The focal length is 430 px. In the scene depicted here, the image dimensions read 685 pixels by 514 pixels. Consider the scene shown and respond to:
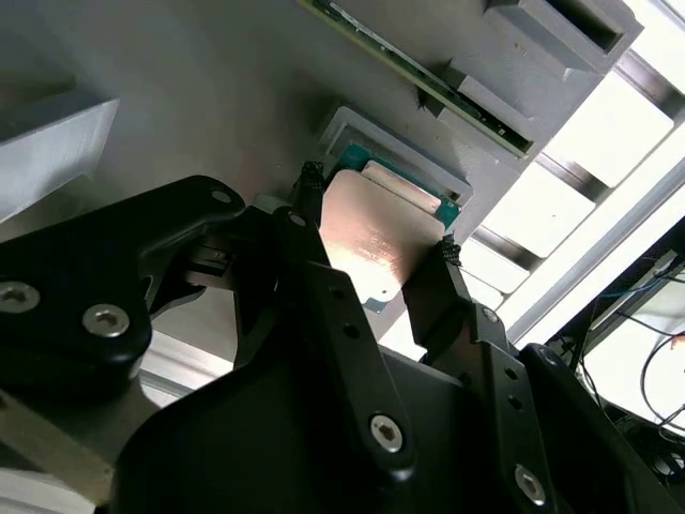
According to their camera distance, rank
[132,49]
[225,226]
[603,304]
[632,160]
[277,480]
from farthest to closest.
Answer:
[603,304] → [632,160] → [132,49] → [225,226] → [277,480]

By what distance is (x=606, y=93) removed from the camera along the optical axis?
0.154m

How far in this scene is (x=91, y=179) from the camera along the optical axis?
0.163 m

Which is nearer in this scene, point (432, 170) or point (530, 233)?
point (432, 170)

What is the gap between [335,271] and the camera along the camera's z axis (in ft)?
0.307

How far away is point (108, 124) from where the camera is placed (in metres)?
0.152

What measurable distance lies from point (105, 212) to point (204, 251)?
0.081 ft

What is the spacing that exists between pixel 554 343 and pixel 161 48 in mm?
1410

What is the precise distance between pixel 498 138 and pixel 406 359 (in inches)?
3.20

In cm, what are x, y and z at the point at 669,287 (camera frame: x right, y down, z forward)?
(83.5, 8.2, 106.6)

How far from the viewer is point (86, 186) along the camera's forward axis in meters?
0.165

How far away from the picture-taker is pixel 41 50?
0.141m

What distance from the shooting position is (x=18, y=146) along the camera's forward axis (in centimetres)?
10.9

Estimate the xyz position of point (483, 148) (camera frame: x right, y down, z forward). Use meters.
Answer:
(0.051, -0.038, 0.151)

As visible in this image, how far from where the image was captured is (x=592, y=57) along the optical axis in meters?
0.121

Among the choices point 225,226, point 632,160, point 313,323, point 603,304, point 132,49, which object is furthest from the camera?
point 603,304

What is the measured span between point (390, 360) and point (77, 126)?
124mm

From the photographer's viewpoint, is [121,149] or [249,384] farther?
[121,149]

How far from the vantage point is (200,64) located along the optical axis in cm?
14.3

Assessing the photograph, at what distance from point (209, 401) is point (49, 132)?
103 millimetres

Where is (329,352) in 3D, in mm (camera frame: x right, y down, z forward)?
(-2, 16, 71)

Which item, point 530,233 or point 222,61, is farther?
point 530,233

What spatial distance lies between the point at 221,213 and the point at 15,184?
2.55 inches
